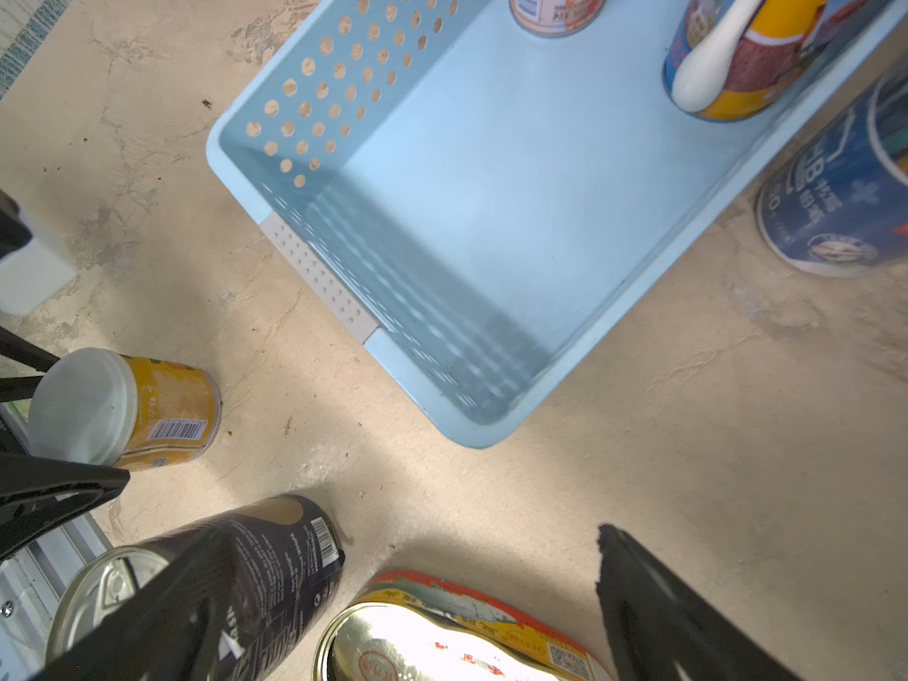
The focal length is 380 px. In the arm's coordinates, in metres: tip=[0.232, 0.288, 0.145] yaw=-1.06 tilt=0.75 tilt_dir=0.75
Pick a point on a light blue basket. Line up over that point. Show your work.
Light blue basket: at (517, 183)
Going straight down, the gripper lands at: (466, 495)
Gap right in the image ≈ 0.039 m
Gap up in the image ≈ 0.181 m
Image right, in the arm's axes = (cos(yaw), sin(yaw)) = (cos(-1.06), sin(-1.06)) = (0.489, -0.872)
Image up, in the arm's axes = (-sin(yaw), cos(yaw)) = (0.872, 0.489)
Move = gap right · image right + gap up · image up = 0.039 · (0.489, -0.872) + 0.181 · (0.872, 0.489) = (0.177, 0.055) m
New position = tip + move = (0.232, 0.288) + (0.177, 0.055) = (0.409, 0.343) m
Distance to move = √(0.177² + 0.055²) = 0.185 m
Lined up before moving (within 0.02 m)? 0.185 ≥ 0.02, so no
